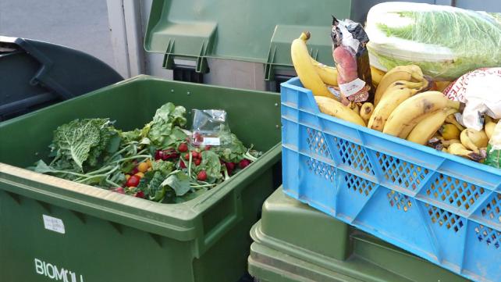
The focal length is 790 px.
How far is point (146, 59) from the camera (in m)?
3.758
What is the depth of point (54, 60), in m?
2.877
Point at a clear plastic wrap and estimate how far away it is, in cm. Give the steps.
Pixel: (209, 127)
Endpoints: (201, 109), (218, 145)
Span in pixels = √((218 - 201)² + (145 - 109)²) = 40 px
Physical span ≈ 14.5 cm
Distance = focal length · physical span / span in pixels = 790 · 14.5 / 40 = 286.4 cm
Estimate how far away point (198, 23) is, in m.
3.013
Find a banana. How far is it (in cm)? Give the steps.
Pixel: (416, 112)
Endpoints: (382, 130), (445, 96)
Span in pixels = √((445 - 382)² + (130 - 96)²) = 72 px
Physical span ≈ 15.5 cm
Distance = focal length · physical span / span in pixels = 790 · 15.5 / 72 = 170.1 cm
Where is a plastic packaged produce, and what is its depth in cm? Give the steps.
Pixel: (352, 62)
Endpoints: (344, 19), (359, 101)
Span in pixels = √((359 - 344)² + (101 - 19)²) = 83 px
Physical span ≈ 19.4 cm
Distance = focal length · physical span / span in pixels = 790 · 19.4 / 83 = 184.7 cm
